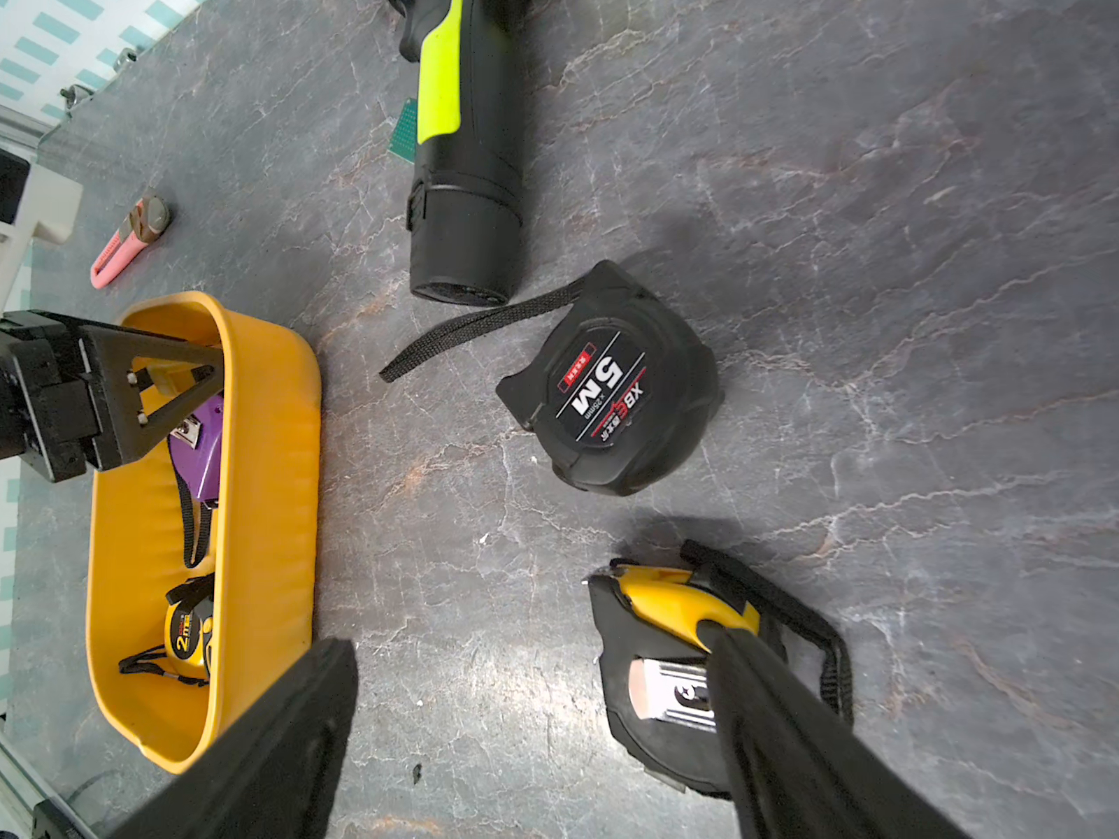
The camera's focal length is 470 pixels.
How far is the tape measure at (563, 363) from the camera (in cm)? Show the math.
Real size ≈ 6.6 cm
Edges: (526, 430), (618, 267)
Apparent size = √((618 - 526)² + (430 - 267)²) = 187 px
Distance from the camera = focal length · real size / apparent size = 470 · 6.6 / 187 = 16.6 cm
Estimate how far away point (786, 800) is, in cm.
6.8
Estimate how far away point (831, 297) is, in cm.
16.8
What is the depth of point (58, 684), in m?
0.510
